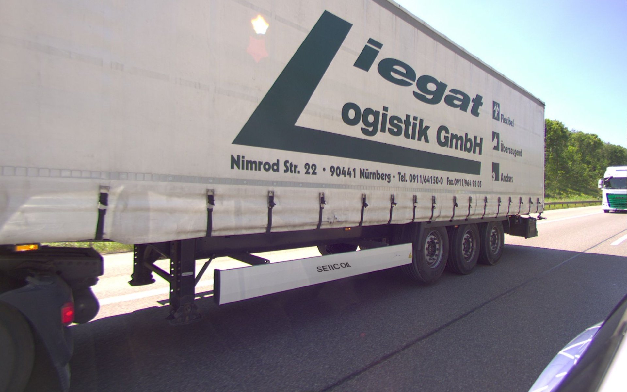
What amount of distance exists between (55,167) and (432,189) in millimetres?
4599

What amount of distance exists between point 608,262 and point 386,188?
253 inches

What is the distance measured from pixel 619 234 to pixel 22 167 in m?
16.7

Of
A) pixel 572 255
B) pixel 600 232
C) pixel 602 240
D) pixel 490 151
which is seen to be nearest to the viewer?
pixel 490 151

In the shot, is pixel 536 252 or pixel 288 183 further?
pixel 536 252

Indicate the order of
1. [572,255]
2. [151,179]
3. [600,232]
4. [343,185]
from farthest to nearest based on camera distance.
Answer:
[600,232] > [572,255] > [343,185] > [151,179]

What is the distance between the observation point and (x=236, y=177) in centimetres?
278

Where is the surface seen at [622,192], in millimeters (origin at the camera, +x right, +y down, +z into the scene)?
(26059, 1, 27000)

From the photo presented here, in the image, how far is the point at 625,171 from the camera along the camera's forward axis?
27.1m

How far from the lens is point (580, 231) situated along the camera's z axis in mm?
13198

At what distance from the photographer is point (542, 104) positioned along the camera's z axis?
8811 mm

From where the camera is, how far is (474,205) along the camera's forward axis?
6.02 metres

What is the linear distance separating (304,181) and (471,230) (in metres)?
4.47

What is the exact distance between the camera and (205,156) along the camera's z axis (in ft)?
9.51

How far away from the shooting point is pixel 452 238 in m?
5.96

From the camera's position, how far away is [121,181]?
7.88ft

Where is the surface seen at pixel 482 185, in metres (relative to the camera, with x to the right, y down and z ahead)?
(3.33, -0.14, 6.24)

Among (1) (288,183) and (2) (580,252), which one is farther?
(2) (580,252)

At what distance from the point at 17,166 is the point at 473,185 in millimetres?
6219

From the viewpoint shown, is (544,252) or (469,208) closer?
(469,208)

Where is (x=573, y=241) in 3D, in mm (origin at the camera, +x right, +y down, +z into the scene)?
(8188, 1479, 10053)

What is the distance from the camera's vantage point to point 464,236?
19.4 ft

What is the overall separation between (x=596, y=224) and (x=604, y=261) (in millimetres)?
11747
